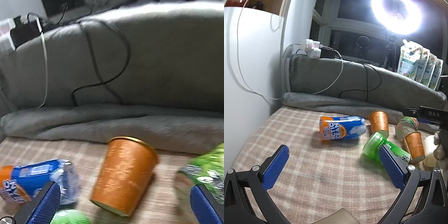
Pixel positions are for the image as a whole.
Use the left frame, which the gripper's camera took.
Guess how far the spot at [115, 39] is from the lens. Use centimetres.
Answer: 24
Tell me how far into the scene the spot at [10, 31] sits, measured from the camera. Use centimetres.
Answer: 32
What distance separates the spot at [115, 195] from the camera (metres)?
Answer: 0.18
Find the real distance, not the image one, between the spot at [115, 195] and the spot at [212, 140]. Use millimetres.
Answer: 152
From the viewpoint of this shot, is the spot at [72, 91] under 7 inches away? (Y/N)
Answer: N
